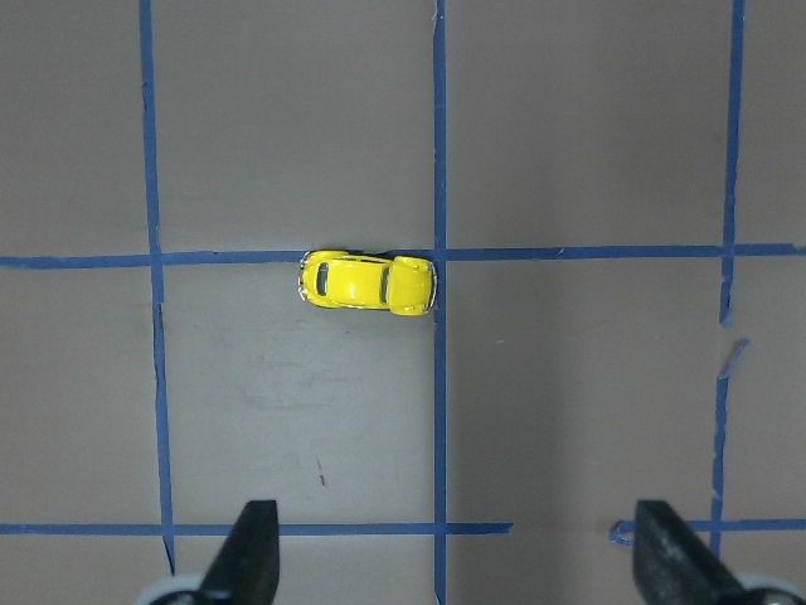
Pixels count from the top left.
Okay, and how long is the yellow beetle car? Write numbers in words.
Answer: Eleven centimetres.
Judging by the image, how wide do you think the yellow beetle car is? Write numbers in words.
Answer: Four centimetres.
